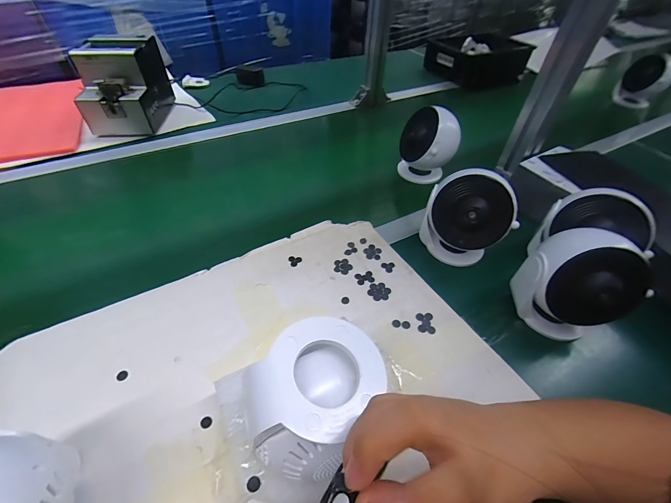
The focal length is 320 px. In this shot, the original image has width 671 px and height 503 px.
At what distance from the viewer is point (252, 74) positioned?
2.929 feet

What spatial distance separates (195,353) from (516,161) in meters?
0.564

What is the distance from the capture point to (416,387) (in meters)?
0.339

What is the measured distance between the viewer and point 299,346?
0.751 feet

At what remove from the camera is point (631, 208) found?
1.272 feet

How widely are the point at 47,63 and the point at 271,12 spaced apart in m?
0.646

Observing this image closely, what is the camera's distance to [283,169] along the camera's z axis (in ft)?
4.343

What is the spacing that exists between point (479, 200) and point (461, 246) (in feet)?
0.215

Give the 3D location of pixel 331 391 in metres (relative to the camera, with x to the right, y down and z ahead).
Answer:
(-0.003, 0.100, 0.226)

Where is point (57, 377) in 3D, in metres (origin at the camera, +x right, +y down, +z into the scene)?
(-0.285, 0.129, 0.325)

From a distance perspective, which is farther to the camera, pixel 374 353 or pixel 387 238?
pixel 387 238

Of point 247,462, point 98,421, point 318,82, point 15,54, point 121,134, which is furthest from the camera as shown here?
point 318,82

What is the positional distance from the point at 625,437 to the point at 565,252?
0.580 feet

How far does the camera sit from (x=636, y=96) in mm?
966

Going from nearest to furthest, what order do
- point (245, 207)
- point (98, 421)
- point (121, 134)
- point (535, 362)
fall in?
point (98, 421) < point (535, 362) < point (121, 134) < point (245, 207)

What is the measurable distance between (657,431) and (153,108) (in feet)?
2.946

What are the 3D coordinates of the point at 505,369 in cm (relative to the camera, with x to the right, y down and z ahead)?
(18.9, 13.1, 35.3)

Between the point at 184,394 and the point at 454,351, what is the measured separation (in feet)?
0.975

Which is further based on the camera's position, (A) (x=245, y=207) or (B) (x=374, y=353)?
(A) (x=245, y=207)

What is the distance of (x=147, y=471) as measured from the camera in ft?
0.921

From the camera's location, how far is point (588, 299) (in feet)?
1.118

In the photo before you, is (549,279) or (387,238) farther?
(387,238)

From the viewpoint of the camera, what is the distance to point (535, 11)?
1.694 meters
